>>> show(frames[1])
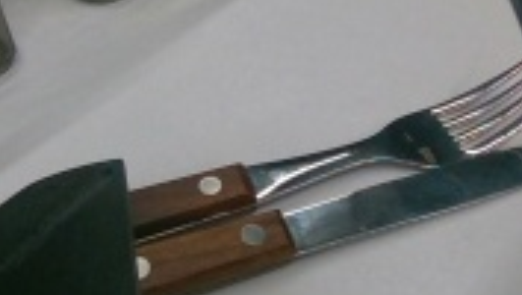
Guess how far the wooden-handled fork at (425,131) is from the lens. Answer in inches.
approximately 8 inches
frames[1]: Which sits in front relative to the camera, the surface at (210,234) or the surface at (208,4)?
the surface at (210,234)
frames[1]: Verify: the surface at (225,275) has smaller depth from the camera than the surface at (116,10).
yes
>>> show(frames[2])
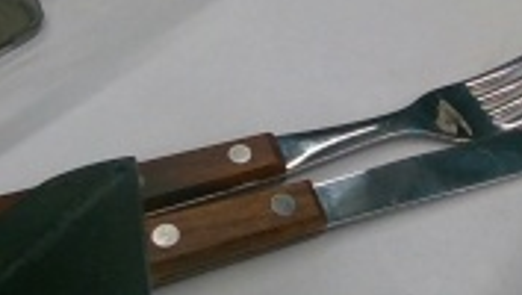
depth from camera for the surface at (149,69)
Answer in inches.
approximately 8 inches
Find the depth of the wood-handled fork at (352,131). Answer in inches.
approximately 7 inches
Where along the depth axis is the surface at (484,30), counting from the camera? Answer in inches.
approximately 8 inches
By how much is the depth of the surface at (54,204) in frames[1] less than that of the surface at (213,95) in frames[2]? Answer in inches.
5 inches
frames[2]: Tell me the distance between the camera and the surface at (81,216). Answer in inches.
approximately 3 inches
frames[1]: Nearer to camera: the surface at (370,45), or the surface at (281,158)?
the surface at (281,158)
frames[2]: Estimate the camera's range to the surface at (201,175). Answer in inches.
approximately 6 inches
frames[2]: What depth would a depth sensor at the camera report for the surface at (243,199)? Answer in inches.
approximately 6 inches
